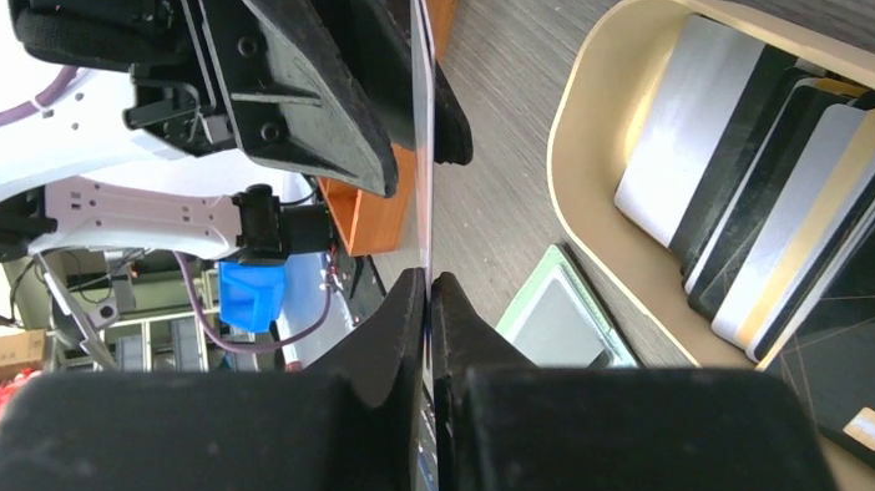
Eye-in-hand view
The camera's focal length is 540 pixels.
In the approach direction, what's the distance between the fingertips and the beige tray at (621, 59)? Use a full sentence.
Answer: Counting only the direction the gripper points, the beige tray at (621, 59) is ahead of the jaw tips by 10.6 cm.
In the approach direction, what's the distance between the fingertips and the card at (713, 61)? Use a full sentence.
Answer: Counting only the direction the gripper points, the card at (713, 61) is ahead of the jaw tips by 8.6 cm.
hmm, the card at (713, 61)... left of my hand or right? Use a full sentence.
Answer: From the hand's current position, the card at (713, 61) is to the right.
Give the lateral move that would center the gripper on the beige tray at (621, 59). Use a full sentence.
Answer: The left/right displacement of the beige tray at (621, 59) relative to the tool tip is 7.8 cm right.
